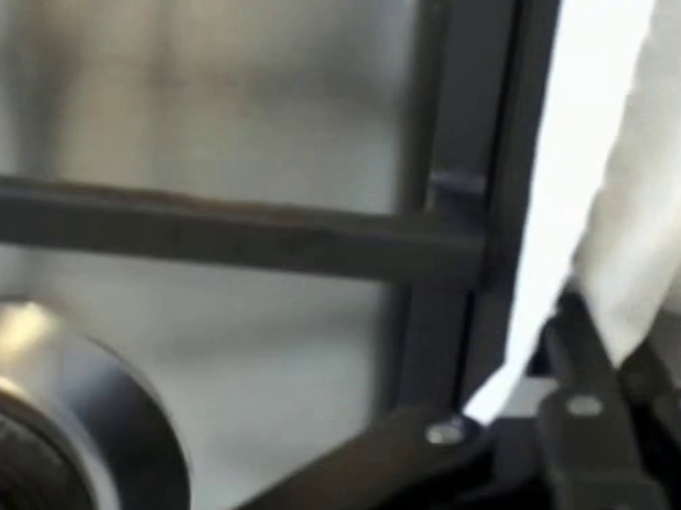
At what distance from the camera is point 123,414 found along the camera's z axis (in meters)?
0.279

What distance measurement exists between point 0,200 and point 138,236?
0.025 meters

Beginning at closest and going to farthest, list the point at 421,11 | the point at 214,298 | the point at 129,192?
1. the point at 129,192
2. the point at 421,11
3. the point at 214,298

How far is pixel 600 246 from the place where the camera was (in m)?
0.151

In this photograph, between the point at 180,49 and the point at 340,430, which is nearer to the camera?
the point at 180,49

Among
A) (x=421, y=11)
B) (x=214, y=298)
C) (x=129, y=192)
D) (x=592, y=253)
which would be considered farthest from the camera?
(x=214, y=298)

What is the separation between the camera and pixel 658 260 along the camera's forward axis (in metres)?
0.149

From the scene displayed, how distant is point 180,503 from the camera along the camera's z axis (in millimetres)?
290

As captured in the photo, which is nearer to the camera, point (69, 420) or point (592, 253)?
point (592, 253)

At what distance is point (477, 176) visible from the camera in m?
0.182

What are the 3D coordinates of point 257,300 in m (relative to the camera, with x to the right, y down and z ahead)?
(-0.022, 0.013, 0.272)

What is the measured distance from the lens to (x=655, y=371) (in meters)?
0.137

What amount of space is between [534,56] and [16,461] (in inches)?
6.84

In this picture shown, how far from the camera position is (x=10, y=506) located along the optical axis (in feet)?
0.825

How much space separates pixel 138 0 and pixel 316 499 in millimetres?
170

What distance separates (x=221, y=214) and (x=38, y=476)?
115mm

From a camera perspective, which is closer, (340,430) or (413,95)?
(413,95)

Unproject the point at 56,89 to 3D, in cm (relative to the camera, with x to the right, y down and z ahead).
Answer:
(-7.1, -4.1, 25.4)

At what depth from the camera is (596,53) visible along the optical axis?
5.45 inches

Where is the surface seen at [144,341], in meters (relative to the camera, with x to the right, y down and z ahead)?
(-0.054, 0.024, 0.277)

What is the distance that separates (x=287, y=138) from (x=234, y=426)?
86 millimetres

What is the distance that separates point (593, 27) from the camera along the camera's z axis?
13.8 cm
